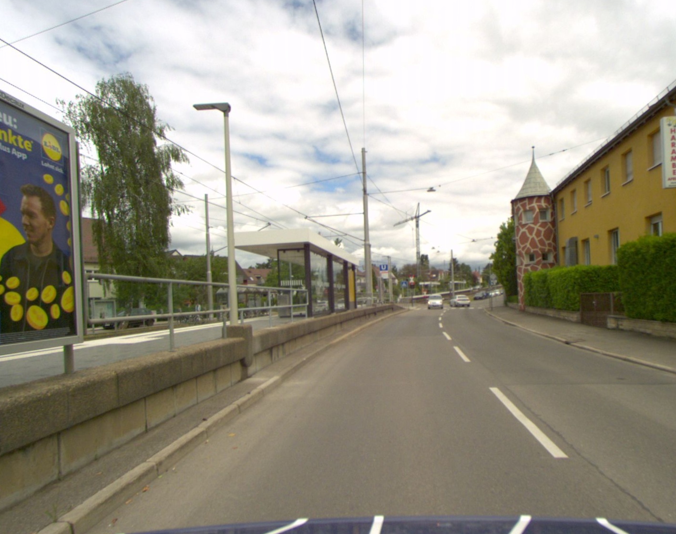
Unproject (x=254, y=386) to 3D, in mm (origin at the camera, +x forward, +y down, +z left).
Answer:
(7618, 2106, 1424)

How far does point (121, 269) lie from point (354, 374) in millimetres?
20707

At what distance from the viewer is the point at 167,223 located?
83.7ft

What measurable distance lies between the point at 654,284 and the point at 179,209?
2482 cm

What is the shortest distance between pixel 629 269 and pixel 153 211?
23.2 meters

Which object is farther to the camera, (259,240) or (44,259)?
(259,240)

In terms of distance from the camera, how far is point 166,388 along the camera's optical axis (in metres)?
4.97

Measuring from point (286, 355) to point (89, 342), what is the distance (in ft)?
20.5

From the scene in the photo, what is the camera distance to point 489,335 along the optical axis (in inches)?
665

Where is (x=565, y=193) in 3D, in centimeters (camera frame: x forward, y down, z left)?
(2777, -483, -1515)

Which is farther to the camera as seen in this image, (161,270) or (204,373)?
(161,270)

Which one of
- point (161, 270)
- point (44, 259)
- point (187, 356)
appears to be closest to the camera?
point (44, 259)

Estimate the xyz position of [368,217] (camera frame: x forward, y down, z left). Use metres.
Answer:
(30.16, -3.33, -2.25)

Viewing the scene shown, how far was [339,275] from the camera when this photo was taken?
825 inches

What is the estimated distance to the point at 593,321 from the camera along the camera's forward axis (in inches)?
684

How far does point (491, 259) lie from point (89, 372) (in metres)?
44.0

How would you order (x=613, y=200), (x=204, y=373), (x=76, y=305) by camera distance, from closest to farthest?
(x=76, y=305) → (x=204, y=373) → (x=613, y=200)

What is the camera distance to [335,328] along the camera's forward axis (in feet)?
54.6

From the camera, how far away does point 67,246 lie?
3987 millimetres

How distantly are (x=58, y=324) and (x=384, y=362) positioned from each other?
7.82 meters

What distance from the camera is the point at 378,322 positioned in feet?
82.0

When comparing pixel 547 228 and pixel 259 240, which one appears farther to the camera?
pixel 547 228

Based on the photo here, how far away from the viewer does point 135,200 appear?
86.0ft
